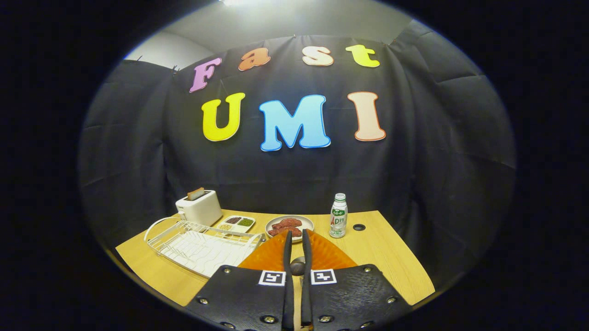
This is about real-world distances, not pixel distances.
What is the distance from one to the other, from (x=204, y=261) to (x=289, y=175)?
58.7cm

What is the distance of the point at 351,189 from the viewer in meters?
0.72

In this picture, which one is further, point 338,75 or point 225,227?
point 338,75

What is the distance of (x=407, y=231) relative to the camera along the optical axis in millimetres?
671

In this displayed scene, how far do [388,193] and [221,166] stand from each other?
946 mm

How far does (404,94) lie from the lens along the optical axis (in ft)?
1.96

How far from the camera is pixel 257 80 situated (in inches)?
27.17

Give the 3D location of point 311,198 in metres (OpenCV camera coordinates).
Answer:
(0.065, 0.156, 0.752)

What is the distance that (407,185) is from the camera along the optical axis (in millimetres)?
682

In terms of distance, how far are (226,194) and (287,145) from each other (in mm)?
484

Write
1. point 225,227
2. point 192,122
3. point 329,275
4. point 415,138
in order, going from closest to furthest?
point 329,275, point 225,227, point 415,138, point 192,122

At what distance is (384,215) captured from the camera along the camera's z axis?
723 mm

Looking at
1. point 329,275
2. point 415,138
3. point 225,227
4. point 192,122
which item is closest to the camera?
point 329,275

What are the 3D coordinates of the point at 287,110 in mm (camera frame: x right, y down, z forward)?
(-56, -356, 702)

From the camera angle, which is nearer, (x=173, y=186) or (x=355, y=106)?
(x=355, y=106)

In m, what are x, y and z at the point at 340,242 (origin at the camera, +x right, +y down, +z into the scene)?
(0.154, 0.295, 0.479)

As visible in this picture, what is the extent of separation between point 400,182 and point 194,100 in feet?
4.65

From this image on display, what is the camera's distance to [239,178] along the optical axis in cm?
78.4

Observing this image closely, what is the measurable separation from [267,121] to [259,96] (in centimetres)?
18.1

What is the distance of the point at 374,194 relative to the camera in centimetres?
70.8

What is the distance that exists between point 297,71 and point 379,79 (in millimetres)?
471

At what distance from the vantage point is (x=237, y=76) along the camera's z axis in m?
0.69

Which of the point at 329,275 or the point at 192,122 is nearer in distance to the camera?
the point at 329,275
